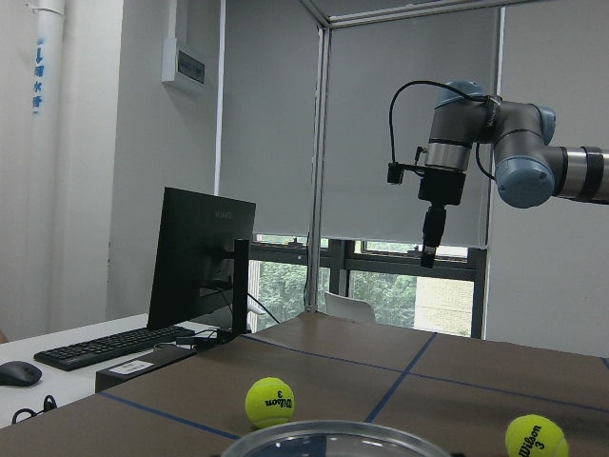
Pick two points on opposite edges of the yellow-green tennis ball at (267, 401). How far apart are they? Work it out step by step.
True size ≈ 6.7 cm
Edge pixels: (244, 407), (293, 396)
Size in the image = √((293 - 244)² + (407 - 396)²) = 50 px
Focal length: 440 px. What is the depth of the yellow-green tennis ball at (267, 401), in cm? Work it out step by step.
Depth = focal length × true size / size in the image = 440 × 6.7 / 50 = 59.0 cm
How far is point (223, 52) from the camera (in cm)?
293.3
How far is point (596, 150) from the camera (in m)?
0.632
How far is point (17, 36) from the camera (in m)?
2.302
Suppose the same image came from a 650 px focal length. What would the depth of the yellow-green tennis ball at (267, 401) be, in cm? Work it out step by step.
Depth = focal length × true size / size in the image = 650 × 6.7 / 50 = 87.1 cm
